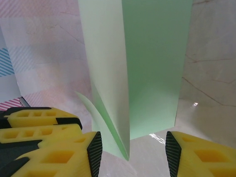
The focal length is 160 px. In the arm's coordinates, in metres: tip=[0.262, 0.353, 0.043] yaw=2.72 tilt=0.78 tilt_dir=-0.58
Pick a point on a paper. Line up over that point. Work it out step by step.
Paper: at (158, 40)
Spot straight below the gripper: (161, 119)
Gap right in the picture ≈ -0.003 m
Gap up in the picture ≈ 0.053 m
Picture right, in the arm's axes = (cos(yaw), sin(yaw)) = (cos(2.72), sin(2.72)) = (-0.912, 0.409)
Picture up, in the arm's axes = (-sin(yaw), cos(yaw)) = (-0.409, -0.912)
Move = gap right × picture right + gap up × picture up = -0.003 × (-0.912, 0.409) + 0.053 × (-0.409, -0.912) = (-0.019, -0.050) m
Goal = tip + move = (0.262, 0.353) + (-0.019, -0.050) = (0.243, 0.303) m
Distance to move = √((-0.019)² + (-0.050)²) = 0.053 m
Lined up to begin with (within 0.02 m)? 0.053 ≥ 0.02, so no
